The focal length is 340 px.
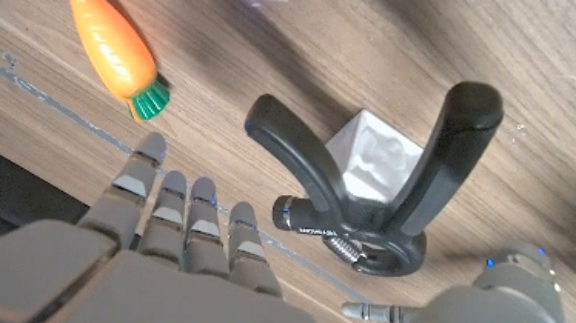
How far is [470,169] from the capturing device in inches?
5.92

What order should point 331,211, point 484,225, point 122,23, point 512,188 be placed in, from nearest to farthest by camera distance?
point 331,211 < point 122,23 < point 512,188 < point 484,225

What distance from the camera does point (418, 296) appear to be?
0.418 m

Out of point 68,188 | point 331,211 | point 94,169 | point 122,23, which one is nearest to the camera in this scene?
point 331,211

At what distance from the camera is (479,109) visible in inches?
5.26

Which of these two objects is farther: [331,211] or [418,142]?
[418,142]

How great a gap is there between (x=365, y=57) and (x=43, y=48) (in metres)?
0.270

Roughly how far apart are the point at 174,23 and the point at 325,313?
0.489 m

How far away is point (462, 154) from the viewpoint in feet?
0.471

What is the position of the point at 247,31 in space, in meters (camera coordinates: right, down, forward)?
(-0.027, -0.074, 0.220)

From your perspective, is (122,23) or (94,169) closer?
(122,23)

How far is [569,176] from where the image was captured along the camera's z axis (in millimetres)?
234

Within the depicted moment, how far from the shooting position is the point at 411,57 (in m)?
0.205

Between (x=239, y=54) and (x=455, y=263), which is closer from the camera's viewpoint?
(x=239, y=54)

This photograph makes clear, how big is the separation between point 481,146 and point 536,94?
8.9cm

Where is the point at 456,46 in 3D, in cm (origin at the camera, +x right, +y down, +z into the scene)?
(8.4, -5.3, 19.5)

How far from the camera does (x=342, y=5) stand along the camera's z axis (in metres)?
0.194

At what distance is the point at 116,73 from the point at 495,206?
0.287 metres

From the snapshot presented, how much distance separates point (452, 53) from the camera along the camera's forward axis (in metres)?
0.198

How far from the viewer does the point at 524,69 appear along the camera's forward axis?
0.640 ft

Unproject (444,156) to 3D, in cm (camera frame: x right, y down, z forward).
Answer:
(6.1, -0.1, 14.7)

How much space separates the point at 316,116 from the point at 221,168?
12.8 centimetres

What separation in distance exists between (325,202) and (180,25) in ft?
0.475
